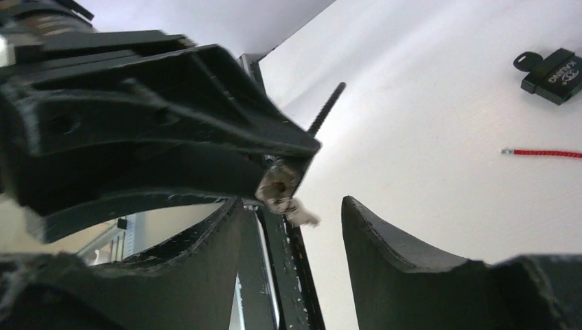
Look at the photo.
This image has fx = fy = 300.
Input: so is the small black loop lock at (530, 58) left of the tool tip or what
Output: no
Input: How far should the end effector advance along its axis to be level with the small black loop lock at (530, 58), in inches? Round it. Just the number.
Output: 10
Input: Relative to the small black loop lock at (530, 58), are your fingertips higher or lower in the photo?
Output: lower
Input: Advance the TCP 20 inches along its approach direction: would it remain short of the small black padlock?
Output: no
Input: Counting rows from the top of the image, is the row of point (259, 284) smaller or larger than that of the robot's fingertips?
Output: larger
